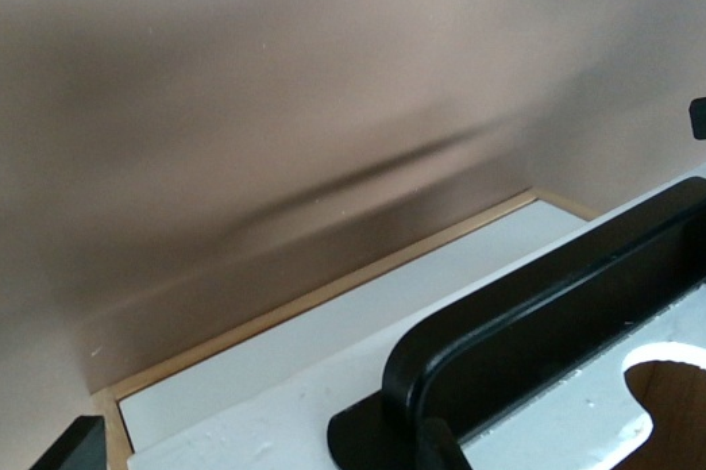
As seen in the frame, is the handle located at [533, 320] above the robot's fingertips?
Yes.

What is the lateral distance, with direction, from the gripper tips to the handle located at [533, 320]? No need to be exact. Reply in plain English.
Close to 4 inches right.

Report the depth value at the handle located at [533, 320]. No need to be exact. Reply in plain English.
Roughly 7 inches.

